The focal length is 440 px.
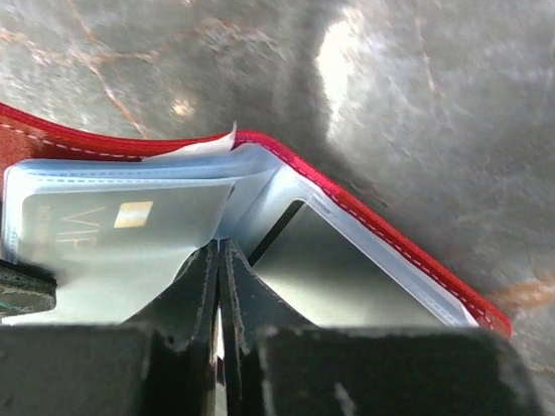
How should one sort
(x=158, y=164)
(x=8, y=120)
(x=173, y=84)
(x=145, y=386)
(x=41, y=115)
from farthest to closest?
1. (x=41, y=115)
2. (x=173, y=84)
3. (x=158, y=164)
4. (x=8, y=120)
5. (x=145, y=386)

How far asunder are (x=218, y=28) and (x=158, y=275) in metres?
0.080

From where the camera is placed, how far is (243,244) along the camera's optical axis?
140mm

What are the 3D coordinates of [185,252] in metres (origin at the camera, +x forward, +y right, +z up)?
(0.137, -0.029, -0.014)

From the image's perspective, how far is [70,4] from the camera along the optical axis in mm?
154

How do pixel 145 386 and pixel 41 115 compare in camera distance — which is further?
pixel 41 115

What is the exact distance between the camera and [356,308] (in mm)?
134

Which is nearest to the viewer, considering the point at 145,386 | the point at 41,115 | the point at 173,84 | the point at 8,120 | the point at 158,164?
the point at 145,386

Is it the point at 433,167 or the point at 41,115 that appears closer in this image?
the point at 433,167

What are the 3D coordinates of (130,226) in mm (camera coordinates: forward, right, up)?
(113, -40, -5)

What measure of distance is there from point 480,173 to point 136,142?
83mm

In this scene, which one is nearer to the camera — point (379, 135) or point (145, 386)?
point (145, 386)

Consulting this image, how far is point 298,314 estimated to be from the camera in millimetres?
84

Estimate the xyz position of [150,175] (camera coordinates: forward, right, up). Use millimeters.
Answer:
(103, -31, 8)

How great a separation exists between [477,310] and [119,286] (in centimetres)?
10.3

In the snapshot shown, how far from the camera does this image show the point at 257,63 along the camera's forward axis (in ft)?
0.418

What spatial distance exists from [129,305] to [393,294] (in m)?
0.085

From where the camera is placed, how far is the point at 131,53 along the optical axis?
0.149m

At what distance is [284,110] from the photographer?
129 mm

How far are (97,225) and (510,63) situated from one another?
0.336 feet

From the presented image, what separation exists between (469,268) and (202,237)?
0.075 meters

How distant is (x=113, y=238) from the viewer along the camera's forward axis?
11.4cm

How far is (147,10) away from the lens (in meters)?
0.138
